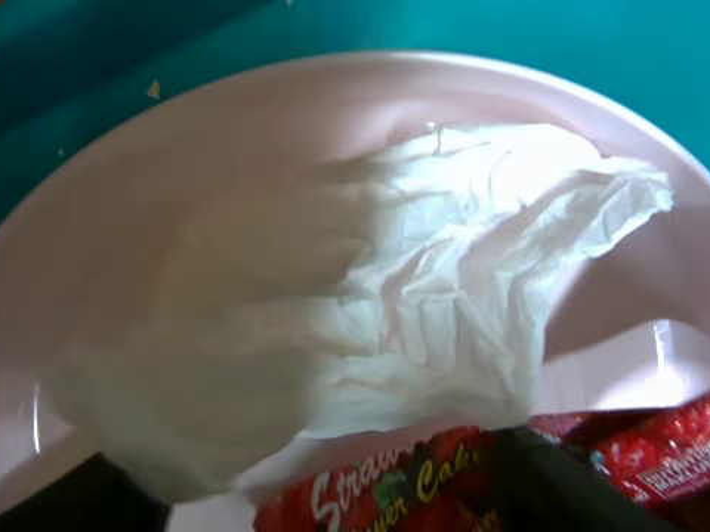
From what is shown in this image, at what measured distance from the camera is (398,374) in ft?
0.305

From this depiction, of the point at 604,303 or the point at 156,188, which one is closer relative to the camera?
the point at 156,188

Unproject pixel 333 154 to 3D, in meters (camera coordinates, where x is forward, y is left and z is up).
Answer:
(0.093, 0.004, 0.021)

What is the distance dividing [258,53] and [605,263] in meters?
0.090

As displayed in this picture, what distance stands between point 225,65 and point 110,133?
2.6 cm

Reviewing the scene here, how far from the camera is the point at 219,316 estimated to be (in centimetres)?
9.2

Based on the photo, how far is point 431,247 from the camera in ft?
0.313

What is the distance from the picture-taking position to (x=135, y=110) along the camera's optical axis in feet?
0.312

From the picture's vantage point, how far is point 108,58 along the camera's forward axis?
89 millimetres

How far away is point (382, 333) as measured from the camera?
0.308 ft

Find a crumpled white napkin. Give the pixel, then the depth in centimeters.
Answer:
[411,296], 9.5 centimeters

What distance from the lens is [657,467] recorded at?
0.323 feet

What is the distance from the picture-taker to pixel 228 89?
0.293 ft

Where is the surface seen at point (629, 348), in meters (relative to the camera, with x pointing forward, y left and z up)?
(0.120, -0.068, -0.020)

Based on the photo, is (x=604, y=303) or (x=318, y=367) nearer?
(x=318, y=367)

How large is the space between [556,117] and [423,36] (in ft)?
0.102
